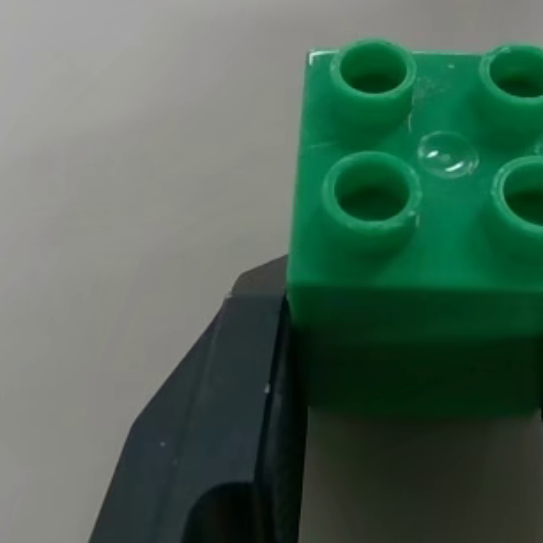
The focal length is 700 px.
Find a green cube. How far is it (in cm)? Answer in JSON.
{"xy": [450, 264], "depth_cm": 6.8}
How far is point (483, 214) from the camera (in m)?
0.070
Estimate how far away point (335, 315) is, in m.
0.071
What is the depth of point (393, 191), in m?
0.071
